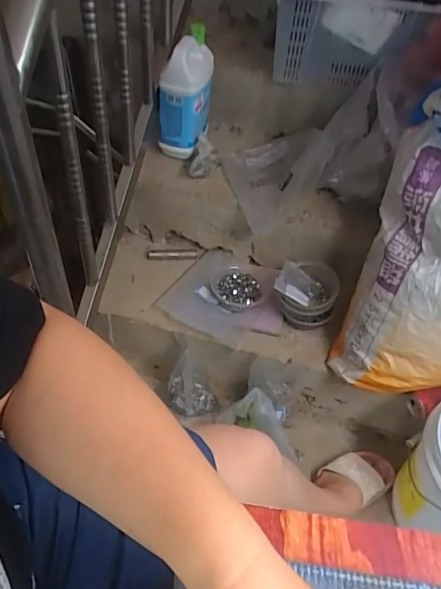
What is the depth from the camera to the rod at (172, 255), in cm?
112.8
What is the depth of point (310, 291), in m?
0.929
